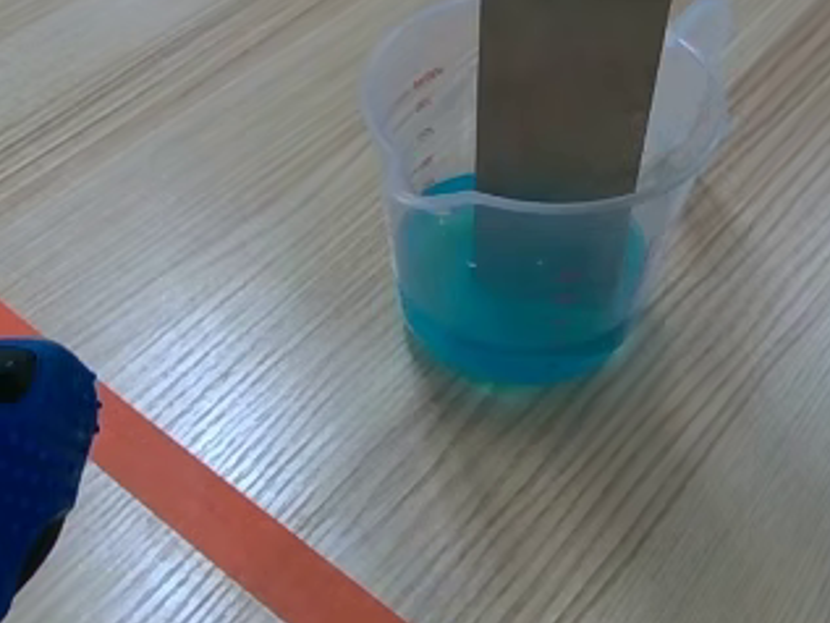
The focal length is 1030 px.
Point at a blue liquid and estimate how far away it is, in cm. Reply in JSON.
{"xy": [522, 304], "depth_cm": 28.1}
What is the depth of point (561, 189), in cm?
27.5
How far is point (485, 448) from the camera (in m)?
0.298
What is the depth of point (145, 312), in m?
0.329
